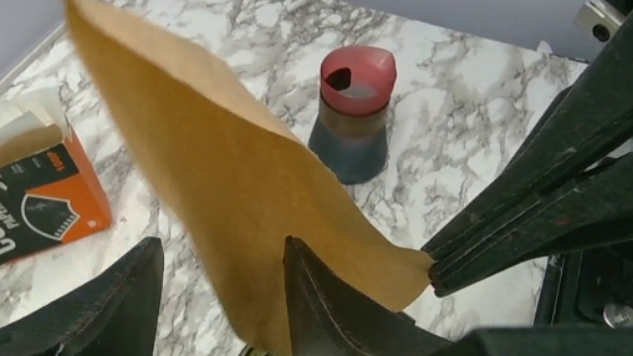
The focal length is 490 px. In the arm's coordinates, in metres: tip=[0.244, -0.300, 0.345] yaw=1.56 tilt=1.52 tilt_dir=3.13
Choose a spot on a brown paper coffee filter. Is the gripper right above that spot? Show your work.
Brown paper coffee filter: at (245, 187)
Where the gripper would land: (223, 249)
Gap right in the image: about 0.008 m
Gap up in the image: about 0.013 m
Image right, in the arm's axes = (cos(yaw), sin(yaw)) = (cos(1.56), sin(1.56)) = (0.011, 1.000)
Image up, in the arm's axes = (-sin(yaw), cos(yaw)) = (-1.000, 0.011)
Move = gap right * image right + gap up * image up = 0.008 * (0.011, 1.000) + 0.013 * (-1.000, 0.011) = (-0.013, 0.008) m
New position = tip + move = (0.244, -0.300) + (-0.013, 0.008) = (0.231, -0.292) m
Distance to move = sqrt((-0.013)^2 + 0.008^2) = 0.015 m
Lined up (within 0.02 m)? 0.015 < 0.02, so yes
